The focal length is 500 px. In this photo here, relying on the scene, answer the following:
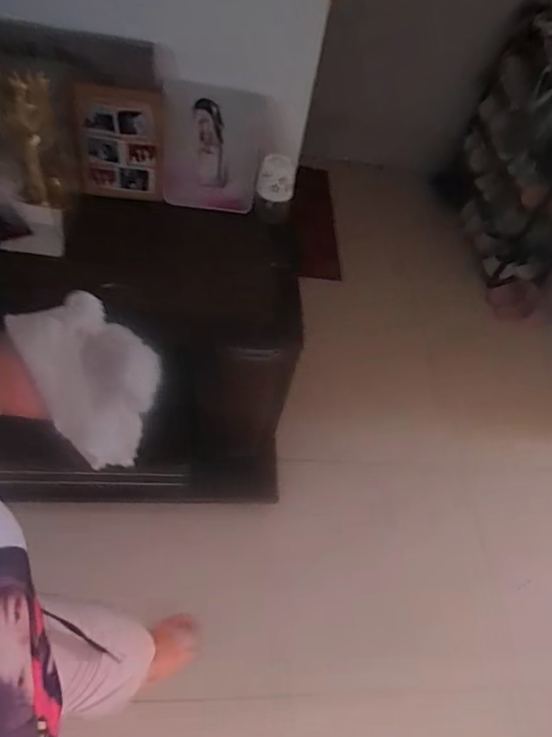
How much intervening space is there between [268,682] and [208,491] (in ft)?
1.518

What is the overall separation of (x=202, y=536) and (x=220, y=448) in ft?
0.858

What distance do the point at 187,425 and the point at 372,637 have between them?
2.348ft

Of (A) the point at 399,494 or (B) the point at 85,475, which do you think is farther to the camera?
(A) the point at 399,494

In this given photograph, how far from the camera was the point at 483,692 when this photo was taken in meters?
1.178

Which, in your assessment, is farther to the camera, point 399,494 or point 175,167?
point 399,494

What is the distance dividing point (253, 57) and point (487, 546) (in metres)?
1.370

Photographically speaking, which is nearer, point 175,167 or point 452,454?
point 175,167

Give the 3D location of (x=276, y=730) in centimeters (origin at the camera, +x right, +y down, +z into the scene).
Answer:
(0.1, 80.7, 109.6)

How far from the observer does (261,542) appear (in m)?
1.365

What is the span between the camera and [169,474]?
118.1 centimetres

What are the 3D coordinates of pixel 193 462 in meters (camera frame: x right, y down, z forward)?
(-0.209, 0.239, 1.270)

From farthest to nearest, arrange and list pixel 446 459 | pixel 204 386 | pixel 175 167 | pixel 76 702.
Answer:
pixel 446 459 > pixel 204 386 > pixel 175 167 > pixel 76 702

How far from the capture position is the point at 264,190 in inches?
43.12

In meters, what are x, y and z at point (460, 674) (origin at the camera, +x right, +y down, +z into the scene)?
(0.454, 0.752, 1.207)

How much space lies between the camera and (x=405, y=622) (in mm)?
1290

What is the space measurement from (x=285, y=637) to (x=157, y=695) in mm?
340

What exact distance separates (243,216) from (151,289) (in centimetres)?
27.7

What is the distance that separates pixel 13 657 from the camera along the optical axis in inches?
10.83

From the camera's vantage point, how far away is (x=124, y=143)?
1046 mm

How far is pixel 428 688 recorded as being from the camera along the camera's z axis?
1.177 metres

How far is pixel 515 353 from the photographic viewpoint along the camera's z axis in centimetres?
223.7

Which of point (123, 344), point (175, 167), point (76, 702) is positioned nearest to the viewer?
point (123, 344)
